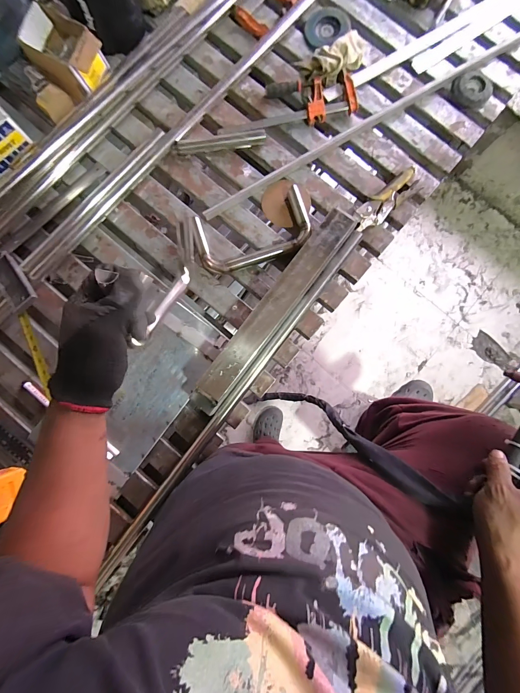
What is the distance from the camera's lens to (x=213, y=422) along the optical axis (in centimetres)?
55.6

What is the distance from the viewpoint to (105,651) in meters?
0.187

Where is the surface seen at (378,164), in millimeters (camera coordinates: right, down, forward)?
(249, -384, 622)

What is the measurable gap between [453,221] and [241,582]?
1.831 metres

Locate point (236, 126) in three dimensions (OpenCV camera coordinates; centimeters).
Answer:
(-4.8, -46.1, 61.7)

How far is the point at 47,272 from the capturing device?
1.900 ft

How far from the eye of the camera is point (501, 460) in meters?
0.424

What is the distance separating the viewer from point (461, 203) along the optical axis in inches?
59.76

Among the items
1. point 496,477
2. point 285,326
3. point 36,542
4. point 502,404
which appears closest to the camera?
point 36,542

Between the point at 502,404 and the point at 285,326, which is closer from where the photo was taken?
the point at 285,326

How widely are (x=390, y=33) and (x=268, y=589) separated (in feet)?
3.293

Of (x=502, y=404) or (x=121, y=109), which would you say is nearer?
(x=121, y=109)

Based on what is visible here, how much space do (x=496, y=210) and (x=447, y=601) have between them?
1733 millimetres

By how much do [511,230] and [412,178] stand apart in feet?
4.169

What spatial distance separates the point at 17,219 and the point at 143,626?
71.4 centimetres

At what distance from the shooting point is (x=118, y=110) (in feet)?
1.976

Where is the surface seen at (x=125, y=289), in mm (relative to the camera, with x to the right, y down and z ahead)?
(-133, -57, 293)

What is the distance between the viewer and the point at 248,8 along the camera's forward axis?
0.617 meters

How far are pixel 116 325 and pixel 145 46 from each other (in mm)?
673

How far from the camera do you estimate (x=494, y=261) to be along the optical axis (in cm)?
146.6

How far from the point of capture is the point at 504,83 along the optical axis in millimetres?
628

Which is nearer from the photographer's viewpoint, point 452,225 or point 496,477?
point 496,477

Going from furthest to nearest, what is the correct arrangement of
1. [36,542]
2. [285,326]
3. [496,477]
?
1. [285,326]
2. [496,477]
3. [36,542]
